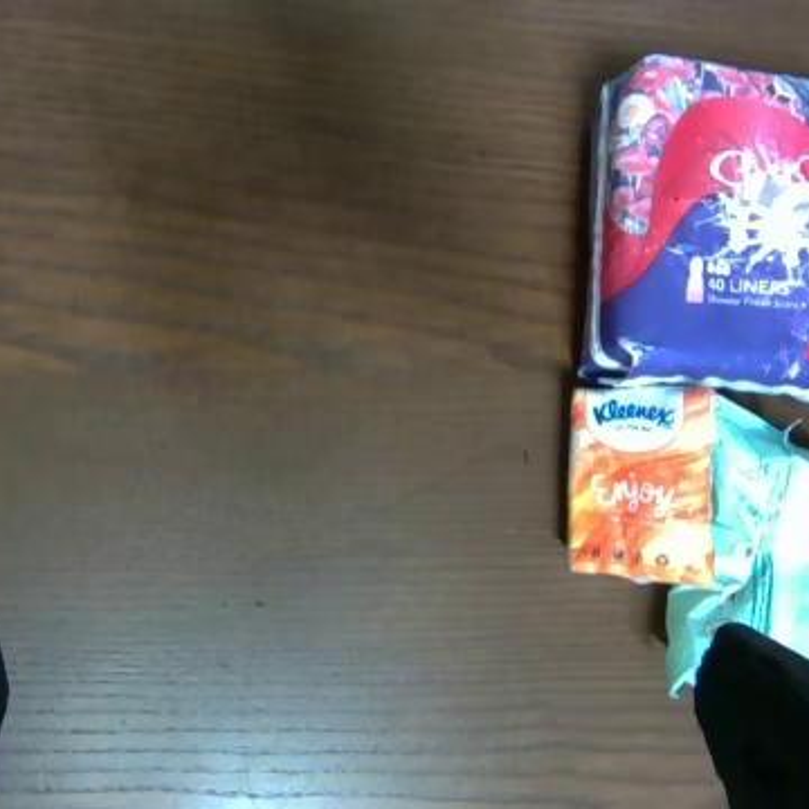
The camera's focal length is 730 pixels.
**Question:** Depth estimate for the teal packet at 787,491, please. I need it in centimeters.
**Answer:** The camera sees the teal packet at 787,491 at a depth of 28.6 cm.

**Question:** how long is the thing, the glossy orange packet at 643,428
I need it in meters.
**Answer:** The maximum extent of the glossy orange packet at 643,428 is roughly 0.073 m.

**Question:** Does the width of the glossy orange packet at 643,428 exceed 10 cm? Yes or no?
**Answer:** no

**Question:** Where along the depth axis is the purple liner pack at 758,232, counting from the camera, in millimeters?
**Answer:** The distance between the lens and the purple liner pack at 758,232 is 264 mm.

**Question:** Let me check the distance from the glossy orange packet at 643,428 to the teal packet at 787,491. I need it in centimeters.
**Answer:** The teal packet at 787,491 lies at a distance from the glossy orange packet at 643,428 of about 6.5 cm.

